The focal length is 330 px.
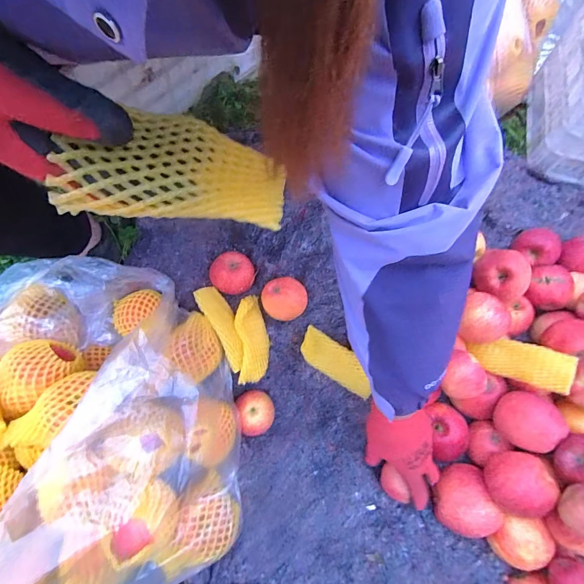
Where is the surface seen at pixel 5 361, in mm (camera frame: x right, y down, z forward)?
(-389, 95, 455)

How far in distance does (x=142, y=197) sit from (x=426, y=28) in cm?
18.0

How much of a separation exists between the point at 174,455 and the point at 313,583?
305mm

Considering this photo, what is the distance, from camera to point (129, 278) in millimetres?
540

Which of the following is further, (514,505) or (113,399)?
(514,505)

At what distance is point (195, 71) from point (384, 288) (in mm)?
667

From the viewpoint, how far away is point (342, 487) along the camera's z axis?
53.6 centimetres

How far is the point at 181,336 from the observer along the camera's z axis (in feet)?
1.701

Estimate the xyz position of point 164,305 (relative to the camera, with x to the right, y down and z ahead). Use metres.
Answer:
(-0.208, 0.022, 0.547)

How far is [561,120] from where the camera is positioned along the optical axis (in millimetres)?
718

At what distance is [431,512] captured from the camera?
1.694ft

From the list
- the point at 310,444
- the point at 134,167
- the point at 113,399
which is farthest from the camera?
the point at 310,444

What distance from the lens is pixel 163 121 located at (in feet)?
0.750

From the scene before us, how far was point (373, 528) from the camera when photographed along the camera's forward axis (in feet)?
1.683

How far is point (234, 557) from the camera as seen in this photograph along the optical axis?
0.496 m

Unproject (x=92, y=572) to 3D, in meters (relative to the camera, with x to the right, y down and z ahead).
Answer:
(-0.245, 0.344, 0.410)

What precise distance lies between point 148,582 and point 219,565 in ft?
0.347

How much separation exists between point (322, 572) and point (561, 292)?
1.956 ft

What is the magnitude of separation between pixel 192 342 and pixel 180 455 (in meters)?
0.165

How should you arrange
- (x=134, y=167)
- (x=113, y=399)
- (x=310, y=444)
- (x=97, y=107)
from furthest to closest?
(x=310, y=444)
(x=113, y=399)
(x=134, y=167)
(x=97, y=107)

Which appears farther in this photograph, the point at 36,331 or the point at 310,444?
the point at 310,444

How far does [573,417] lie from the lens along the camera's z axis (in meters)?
0.510

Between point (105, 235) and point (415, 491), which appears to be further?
point (105, 235)
